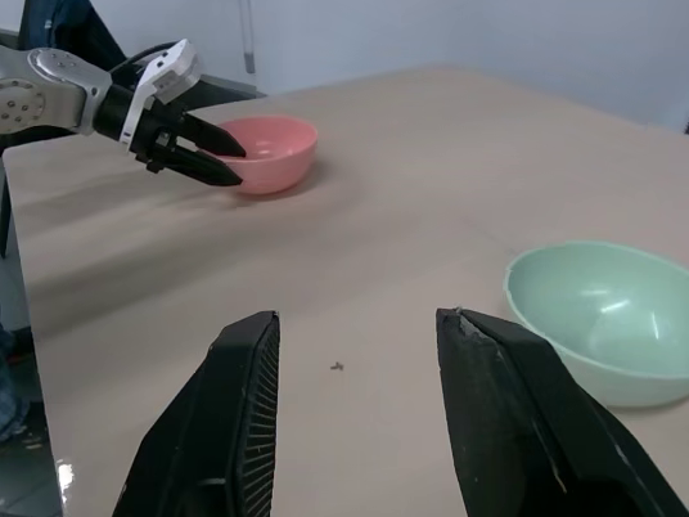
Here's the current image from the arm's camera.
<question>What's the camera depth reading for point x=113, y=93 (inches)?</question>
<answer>17.2 inches or so.</answer>
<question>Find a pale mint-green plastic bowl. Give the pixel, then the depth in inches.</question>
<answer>x=608, y=315, 14.6 inches</answer>
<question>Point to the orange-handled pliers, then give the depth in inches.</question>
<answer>I can't tell, because I don't see any orange-handled pliers.</answer>
